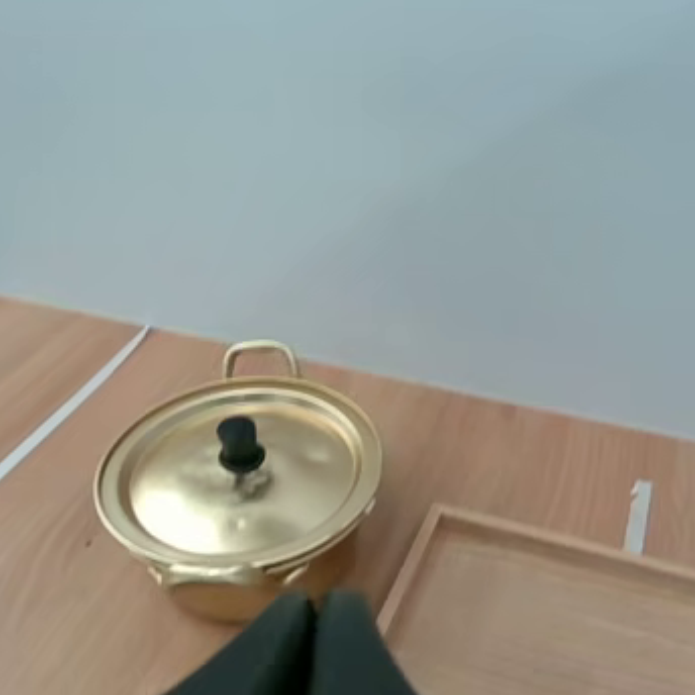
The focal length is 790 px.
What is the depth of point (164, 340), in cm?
60.5
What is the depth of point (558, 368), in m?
0.577
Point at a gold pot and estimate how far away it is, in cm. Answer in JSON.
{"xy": [239, 487], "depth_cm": 40.1}
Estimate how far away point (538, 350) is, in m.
0.573
